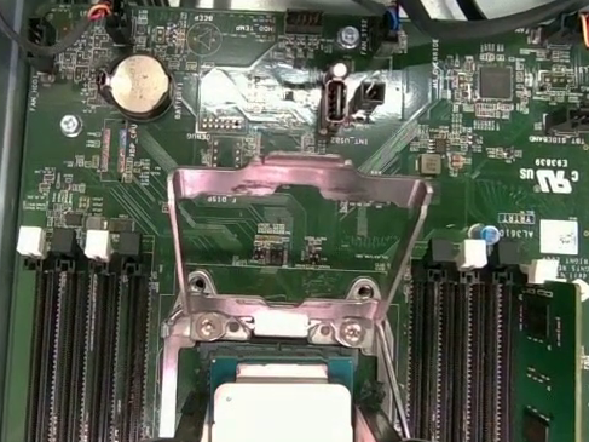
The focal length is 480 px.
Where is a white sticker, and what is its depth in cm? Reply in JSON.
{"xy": [558, 233], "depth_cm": 16.4}
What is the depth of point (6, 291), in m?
0.158
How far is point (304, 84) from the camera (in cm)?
16.7
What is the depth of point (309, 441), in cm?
13.7
